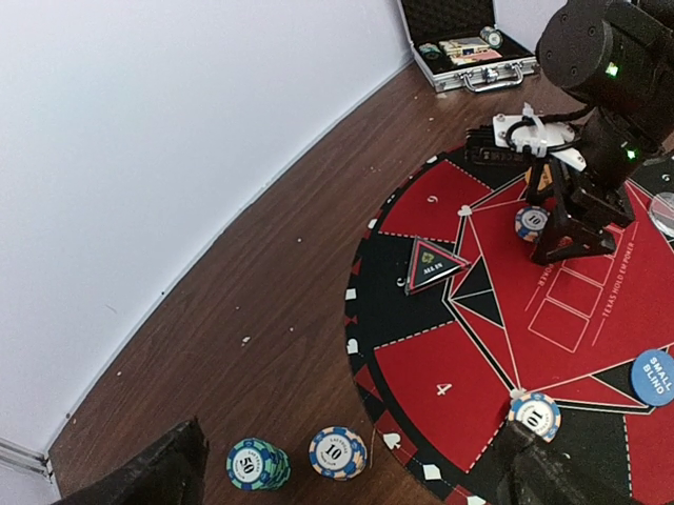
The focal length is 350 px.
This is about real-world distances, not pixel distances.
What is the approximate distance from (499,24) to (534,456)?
0.854 metres

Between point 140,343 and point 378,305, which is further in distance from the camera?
point 140,343

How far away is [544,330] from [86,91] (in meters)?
0.549

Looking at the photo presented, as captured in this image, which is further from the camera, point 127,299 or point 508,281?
point 127,299

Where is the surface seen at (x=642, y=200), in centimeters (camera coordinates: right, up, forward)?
(32.9, 7.0, 29.7)

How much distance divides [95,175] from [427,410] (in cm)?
45.3

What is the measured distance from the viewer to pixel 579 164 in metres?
0.221

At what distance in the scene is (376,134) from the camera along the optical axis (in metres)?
0.527

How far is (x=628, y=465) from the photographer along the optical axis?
0.174 meters

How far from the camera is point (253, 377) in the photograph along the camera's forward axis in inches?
13.16

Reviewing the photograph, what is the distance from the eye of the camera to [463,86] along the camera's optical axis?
1.785ft

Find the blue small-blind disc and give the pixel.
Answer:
(655, 376)

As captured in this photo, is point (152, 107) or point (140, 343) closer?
point (152, 107)

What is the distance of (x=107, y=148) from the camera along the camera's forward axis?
361mm

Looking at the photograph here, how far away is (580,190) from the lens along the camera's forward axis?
21.4 centimetres

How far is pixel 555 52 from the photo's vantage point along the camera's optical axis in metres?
0.164

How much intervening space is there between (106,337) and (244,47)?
0.473m

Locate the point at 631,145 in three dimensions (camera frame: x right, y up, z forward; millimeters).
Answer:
(203, 84, 188)
